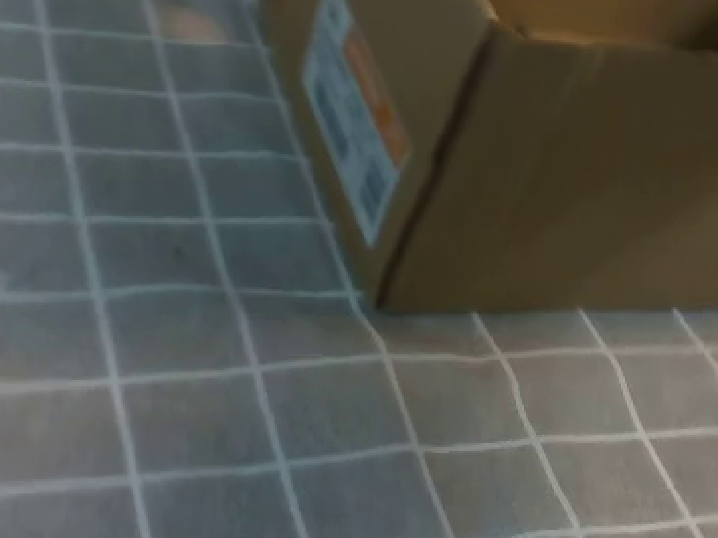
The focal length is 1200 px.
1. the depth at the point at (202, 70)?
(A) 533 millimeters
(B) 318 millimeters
A
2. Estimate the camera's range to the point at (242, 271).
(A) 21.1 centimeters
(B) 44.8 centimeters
B
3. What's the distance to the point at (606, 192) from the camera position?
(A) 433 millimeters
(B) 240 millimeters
A
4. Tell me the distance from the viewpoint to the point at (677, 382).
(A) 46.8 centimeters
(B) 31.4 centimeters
A
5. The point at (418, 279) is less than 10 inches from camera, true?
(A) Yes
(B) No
B
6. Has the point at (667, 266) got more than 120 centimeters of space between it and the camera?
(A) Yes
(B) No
B
